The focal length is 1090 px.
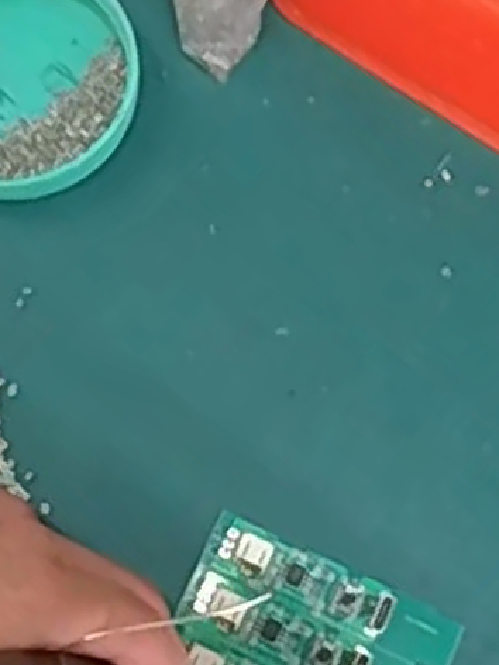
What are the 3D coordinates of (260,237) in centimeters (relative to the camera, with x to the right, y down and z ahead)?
(0.3, -2.5, 29.0)

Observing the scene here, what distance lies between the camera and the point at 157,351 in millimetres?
281

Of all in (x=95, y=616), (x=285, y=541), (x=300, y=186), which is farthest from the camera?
(x=300, y=186)

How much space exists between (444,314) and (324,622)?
8.3cm

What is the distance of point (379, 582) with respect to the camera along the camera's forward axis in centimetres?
26.4

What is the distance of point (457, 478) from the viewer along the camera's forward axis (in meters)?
0.27

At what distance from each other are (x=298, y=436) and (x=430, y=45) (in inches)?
4.09

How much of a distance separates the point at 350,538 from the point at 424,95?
118 millimetres

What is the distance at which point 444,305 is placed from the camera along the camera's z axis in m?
0.28

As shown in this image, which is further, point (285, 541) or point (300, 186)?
point (300, 186)

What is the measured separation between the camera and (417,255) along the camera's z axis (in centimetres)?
28.7

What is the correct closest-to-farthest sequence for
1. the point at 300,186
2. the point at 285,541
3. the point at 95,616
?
the point at 95,616
the point at 285,541
the point at 300,186

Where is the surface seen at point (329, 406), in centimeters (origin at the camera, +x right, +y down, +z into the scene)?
(2.0, 1.9, 27.6)

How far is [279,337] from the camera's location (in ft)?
0.92

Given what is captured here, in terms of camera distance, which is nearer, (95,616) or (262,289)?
(95,616)

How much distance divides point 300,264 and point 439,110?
56mm

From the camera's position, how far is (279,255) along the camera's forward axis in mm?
288

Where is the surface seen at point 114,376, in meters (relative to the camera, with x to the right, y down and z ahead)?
(-0.035, 0.011, 0.280)

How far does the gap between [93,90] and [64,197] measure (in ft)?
0.10

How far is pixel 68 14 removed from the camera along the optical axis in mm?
299

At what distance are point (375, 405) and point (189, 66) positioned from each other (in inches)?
4.20

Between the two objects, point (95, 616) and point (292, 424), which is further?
point (292, 424)

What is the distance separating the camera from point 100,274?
287 mm
